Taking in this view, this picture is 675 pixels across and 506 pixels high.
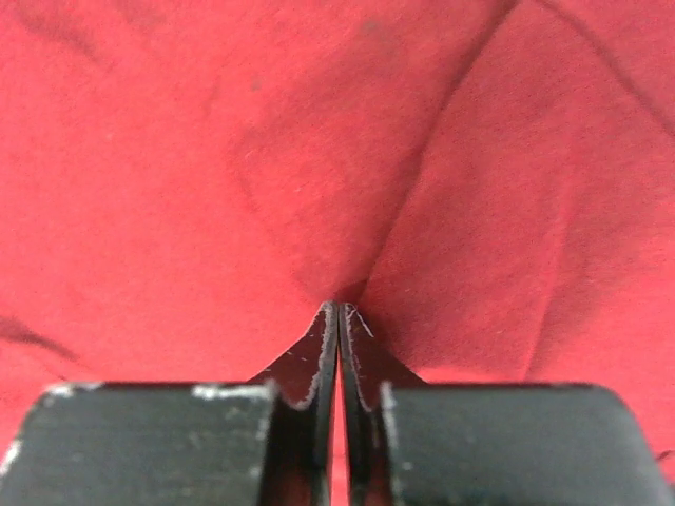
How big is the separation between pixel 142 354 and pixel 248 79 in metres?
0.112

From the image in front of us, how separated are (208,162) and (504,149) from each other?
0.311 feet

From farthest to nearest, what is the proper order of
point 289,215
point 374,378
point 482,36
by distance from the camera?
point 289,215, point 482,36, point 374,378

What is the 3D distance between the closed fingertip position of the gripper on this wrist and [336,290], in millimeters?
8

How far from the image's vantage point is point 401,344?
0.532 ft

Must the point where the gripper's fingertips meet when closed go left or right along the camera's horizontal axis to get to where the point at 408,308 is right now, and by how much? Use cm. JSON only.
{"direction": "right", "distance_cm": 2.7}

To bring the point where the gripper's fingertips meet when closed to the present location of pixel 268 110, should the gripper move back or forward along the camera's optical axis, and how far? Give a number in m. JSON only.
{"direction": "back", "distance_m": 0.025}

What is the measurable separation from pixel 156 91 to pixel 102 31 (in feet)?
0.065

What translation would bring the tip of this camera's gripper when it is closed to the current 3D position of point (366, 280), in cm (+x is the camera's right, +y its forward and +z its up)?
(1.1, 0.2, 1.1)

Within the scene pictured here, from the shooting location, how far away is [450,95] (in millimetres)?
125

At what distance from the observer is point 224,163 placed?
0.131m

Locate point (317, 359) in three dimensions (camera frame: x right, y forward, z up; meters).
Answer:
(-0.005, 0.094, -0.023)

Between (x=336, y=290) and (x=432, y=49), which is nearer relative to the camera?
(x=432, y=49)

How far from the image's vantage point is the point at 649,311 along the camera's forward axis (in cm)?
16.0

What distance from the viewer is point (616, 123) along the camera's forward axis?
130 millimetres

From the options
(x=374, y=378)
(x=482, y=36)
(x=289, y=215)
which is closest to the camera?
(x=374, y=378)

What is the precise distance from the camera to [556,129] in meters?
0.129

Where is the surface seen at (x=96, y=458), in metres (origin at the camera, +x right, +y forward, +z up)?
(-0.018, 0.030, -0.015)

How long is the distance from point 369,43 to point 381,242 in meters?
0.063

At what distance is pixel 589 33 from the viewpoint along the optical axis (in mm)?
118

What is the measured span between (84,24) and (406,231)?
0.113 meters

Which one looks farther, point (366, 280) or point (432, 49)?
point (366, 280)

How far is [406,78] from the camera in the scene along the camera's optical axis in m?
0.122

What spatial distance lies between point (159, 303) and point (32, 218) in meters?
0.049

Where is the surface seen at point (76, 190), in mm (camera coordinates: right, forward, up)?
(-86, 132, 22)

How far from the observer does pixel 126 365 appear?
0.538 ft

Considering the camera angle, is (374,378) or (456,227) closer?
(374,378)
